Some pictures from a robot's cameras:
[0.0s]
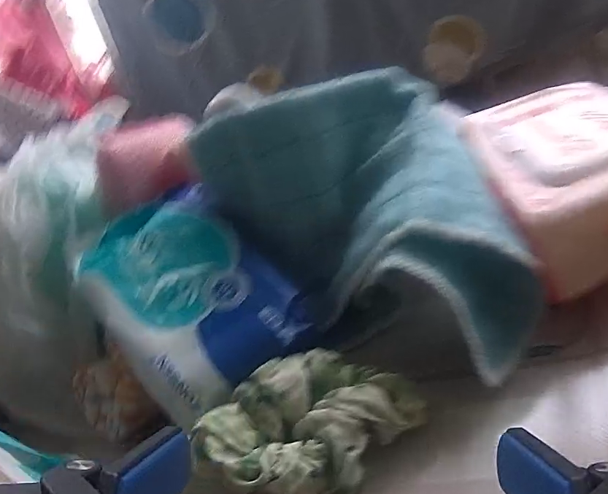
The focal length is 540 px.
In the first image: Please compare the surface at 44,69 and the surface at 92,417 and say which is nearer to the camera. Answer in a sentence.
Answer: Between the surface at 44,69 and the surface at 92,417, the one closer to the camera is the surface at 92,417.
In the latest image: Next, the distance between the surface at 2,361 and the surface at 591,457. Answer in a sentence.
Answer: The segment joining the surface at 2,361 and the surface at 591,457 has a length of 28.5 cm.
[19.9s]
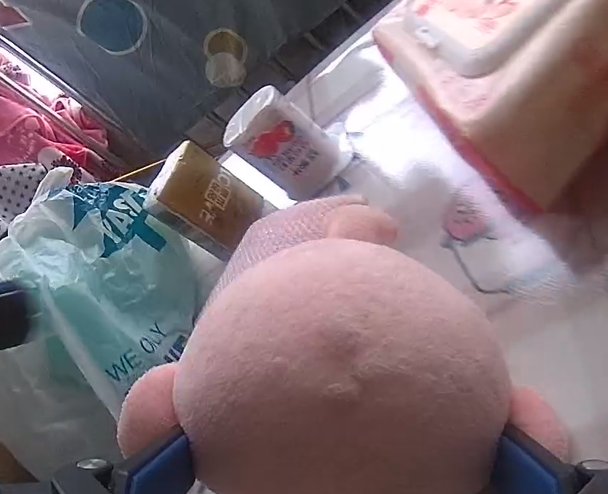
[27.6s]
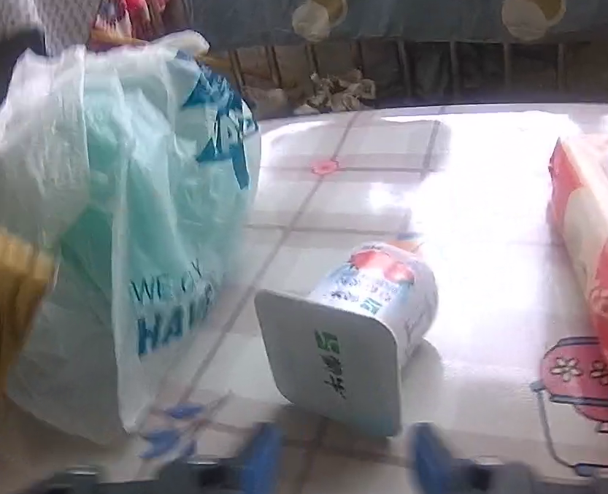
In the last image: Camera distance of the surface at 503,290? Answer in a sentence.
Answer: The distance between the camera and the surface at 503,290 comes out to 26.2 cm.
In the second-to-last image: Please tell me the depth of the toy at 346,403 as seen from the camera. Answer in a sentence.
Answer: The toy at 346,403 appears at a camera distance of 10.2 cm.
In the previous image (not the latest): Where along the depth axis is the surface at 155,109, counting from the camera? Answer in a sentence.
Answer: The camera depth at the surface at 155,109 is 180.5 cm.
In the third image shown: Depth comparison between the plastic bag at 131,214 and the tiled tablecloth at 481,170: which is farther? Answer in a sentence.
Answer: Given the plastic bag at 131,214 and the tiled tablecloth at 481,170, the farther one from the lens is the tiled tablecloth.
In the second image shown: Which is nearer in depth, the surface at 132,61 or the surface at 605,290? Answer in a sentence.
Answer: Measured from the camera, the closer of the surface at 132,61 and the surface at 605,290 is the surface at 605,290.
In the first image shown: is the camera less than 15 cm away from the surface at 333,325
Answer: no
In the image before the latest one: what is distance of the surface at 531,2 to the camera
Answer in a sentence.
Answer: Along the camera's viewing axis, the surface at 531,2 is 19.2 cm out.
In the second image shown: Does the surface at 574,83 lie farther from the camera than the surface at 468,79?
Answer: no
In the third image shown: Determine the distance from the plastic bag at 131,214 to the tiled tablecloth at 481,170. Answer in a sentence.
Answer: The distance of the plastic bag at 131,214 from the tiled tablecloth at 481,170 is about 23.1 cm.
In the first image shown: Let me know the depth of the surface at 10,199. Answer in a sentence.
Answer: The camera is separated from the surface at 10,199 by 27.7 cm.
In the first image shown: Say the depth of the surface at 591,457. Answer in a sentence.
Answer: The camera depth at the surface at 591,457 is 15.7 cm.
